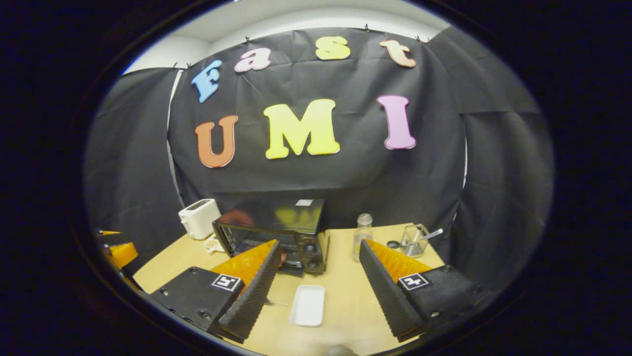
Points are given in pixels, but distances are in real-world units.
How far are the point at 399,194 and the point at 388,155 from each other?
21.6 cm

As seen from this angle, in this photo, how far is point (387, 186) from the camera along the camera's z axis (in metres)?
0.667

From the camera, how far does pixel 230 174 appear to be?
745 mm

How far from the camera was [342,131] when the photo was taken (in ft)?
2.121

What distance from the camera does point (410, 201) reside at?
668 mm

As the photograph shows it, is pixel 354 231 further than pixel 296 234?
Yes

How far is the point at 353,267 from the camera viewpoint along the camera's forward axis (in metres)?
0.433

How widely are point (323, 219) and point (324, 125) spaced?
17.67 inches

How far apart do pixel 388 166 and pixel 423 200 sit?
0.954 ft

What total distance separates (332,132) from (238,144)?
46.6cm

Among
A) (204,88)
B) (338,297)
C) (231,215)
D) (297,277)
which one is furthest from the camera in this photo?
(204,88)

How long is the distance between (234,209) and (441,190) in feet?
3.159

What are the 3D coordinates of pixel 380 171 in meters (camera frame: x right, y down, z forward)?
(0.285, -0.057, 0.655)

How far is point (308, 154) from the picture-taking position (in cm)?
68.7

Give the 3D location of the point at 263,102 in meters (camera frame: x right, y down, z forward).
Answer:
(-0.256, -0.441, 0.643)

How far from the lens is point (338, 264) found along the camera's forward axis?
1.500ft

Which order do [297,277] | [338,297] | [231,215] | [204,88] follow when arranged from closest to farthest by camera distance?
[338,297], [297,277], [231,215], [204,88]

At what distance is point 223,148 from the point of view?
2.335 feet

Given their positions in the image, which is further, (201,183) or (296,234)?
(201,183)

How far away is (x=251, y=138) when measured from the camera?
2.254 ft

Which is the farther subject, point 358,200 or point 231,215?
point 358,200

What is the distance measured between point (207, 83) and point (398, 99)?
1083mm

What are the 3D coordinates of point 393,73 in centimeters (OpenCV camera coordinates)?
(38.2, -61.2, 52.2)
